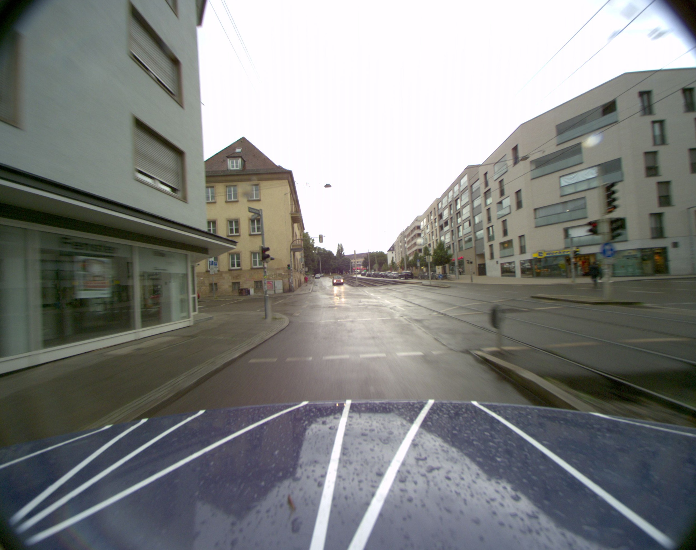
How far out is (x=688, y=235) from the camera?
2219cm

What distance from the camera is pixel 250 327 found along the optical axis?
8.26m

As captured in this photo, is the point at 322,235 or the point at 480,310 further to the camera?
the point at 322,235

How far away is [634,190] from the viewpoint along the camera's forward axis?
2262cm

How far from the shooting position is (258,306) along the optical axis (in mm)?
16232

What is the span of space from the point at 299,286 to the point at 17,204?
32.2 meters

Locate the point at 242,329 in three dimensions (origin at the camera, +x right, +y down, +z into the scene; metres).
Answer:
(-3.49, 1.67, 7.99)

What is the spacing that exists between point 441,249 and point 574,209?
1666 centimetres

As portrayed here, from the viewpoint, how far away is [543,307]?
8.30m

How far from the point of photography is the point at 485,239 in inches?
1584

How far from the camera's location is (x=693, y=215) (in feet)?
72.7

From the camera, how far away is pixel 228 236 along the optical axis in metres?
26.9

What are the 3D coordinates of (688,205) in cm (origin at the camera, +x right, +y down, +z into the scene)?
(3078, -652, 2216)

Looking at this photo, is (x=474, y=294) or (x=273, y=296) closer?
(x=474, y=294)

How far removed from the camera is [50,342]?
534 centimetres

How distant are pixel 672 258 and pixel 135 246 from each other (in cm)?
3839

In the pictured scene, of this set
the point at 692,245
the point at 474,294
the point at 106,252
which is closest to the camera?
the point at 106,252

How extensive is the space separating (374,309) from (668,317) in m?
7.97

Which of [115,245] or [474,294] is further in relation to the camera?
[474,294]

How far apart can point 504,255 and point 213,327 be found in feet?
126

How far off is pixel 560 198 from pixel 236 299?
35522mm

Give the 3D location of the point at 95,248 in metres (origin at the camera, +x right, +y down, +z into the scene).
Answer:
(-5.44, -0.63, 5.24)

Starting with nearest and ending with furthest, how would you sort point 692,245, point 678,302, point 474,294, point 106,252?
1. point 106,252
2. point 678,302
3. point 474,294
4. point 692,245
